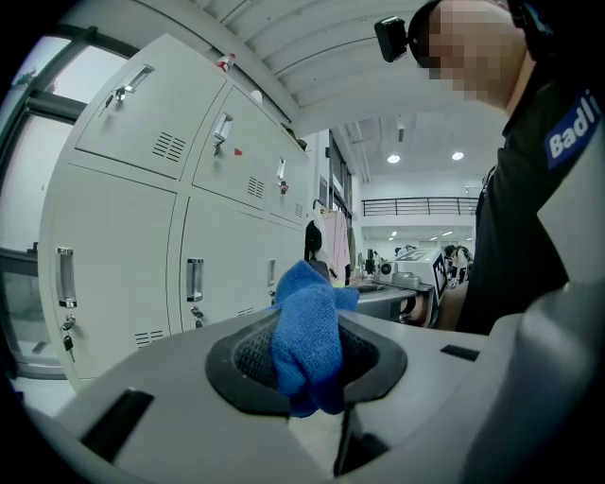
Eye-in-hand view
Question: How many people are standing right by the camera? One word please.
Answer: One

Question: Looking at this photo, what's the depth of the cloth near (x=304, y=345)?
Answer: The range from the camera to the cloth near (x=304, y=345) is 7cm.

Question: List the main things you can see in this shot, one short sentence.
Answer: There are metal lockers with keys, a blue cloth, a person in a dark shirt, hanging clothes, a railing and ceiling lights.

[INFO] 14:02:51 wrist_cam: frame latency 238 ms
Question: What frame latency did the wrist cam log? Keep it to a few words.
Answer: 238 ms

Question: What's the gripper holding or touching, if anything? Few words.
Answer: A blue fabric item

